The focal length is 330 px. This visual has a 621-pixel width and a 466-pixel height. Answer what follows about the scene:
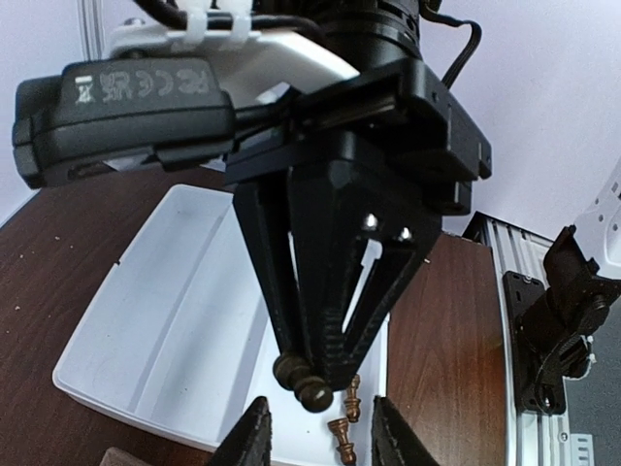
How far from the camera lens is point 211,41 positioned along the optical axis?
0.204ft

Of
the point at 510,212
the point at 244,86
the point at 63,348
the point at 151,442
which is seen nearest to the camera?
the point at 244,86

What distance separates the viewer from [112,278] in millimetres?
269

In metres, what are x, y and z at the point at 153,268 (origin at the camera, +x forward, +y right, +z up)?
(0.327, -0.182, -0.028)

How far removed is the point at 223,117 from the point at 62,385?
10.27 inches

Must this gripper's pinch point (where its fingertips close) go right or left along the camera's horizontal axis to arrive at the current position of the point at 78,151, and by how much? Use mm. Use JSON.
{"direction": "left", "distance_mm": 48}

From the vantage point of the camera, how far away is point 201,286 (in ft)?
1.06

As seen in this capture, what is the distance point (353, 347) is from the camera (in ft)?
0.38

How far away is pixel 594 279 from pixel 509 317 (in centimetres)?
14.8

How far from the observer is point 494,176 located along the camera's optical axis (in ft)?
1.44

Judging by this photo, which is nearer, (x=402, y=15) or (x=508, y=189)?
(x=402, y=15)

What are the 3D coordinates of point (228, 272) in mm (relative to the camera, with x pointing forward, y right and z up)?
(340, -97, -32)

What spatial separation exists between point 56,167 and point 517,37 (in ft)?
1.52

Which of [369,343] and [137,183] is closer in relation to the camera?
[369,343]

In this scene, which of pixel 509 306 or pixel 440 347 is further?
pixel 509 306

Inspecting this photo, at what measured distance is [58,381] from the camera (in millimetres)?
189

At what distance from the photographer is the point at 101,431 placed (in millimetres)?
203

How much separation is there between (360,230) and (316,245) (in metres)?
0.01

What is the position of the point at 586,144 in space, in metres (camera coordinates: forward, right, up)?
(0.359, 0.398, 0.147)

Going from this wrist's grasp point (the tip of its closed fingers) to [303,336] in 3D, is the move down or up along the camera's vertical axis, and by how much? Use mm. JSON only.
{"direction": "up", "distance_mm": 21}

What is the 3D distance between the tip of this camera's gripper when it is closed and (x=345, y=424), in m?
0.17

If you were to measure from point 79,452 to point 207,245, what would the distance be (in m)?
0.26

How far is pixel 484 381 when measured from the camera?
289 mm

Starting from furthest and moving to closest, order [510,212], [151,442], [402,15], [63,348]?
1. [510,212]
2. [63,348]
3. [151,442]
4. [402,15]

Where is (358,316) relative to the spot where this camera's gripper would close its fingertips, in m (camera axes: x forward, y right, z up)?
(0.027, 0.014, 0.025)

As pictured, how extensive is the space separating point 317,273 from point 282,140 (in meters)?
0.05

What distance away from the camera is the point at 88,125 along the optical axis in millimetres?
49
